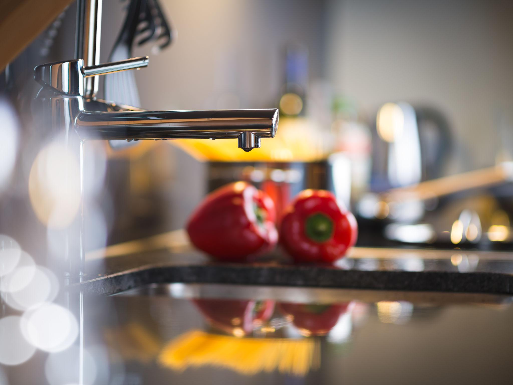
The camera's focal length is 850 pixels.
What's the shiny red pepper at (234, 222)'s width? ~8.8 cm
What's the range from the camera to the shiny red pepper at (234, 222)? ~98.7 cm
Length of the straight line joining the shiny red pepper at (234, 222) and the chrome kitchen faucet at (144, 120)? ~25.4 cm
What is the real-world size of the faucet lever handle at (79, 72) at its longest? ~10.1 cm
